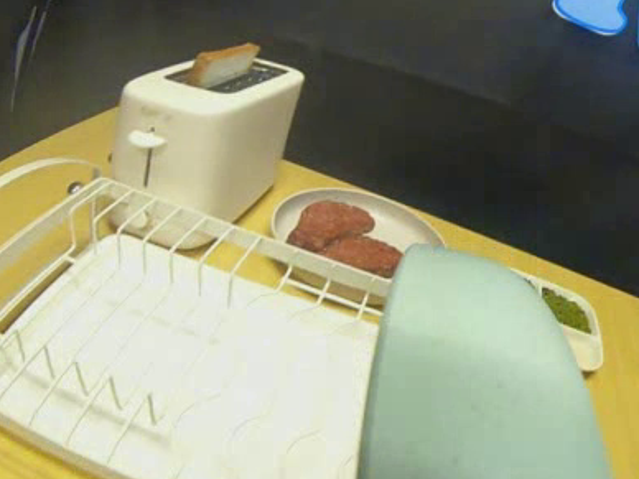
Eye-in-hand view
Is point <282, 409> at a shallower depth than point <195, 93>? Write 1 for yes and 0 for no. 1
Which is at less depth: point <214, 117> or point <422, 23>? Point <214, 117>
Please tell me the depth of point <223, 338> as seen from the camera. Answer in inches. 17.2 in
distance from camera to point <626, 377>? Answer in inches. 19.6 in
Say how far point <223, 338> is from point <282, 409>. Answer in inches. 3.5 in
is the camera less than 10 in away from point <458, 219>
Write 1 for yes and 0 for no. 0
I'd like to know the distance between point <214, 117> and point <422, 23>. Answer in inches. 15.9 in
Kindly provide the distance between point <195, 93> and point <626, 377>. Answer in inches. 21.9 in
